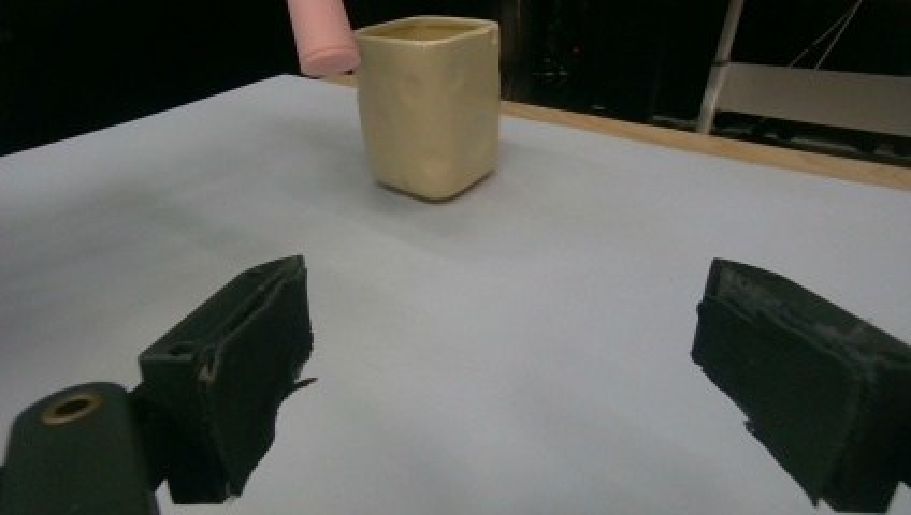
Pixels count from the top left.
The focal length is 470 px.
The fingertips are 9.7 cm off the table.
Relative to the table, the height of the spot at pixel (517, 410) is 0.0 cm.
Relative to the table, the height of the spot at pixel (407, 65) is 9.8 cm.
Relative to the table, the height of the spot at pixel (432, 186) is 1.7 cm.
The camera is 16.9 cm above the table.
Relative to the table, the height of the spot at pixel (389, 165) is 2.6 cm.
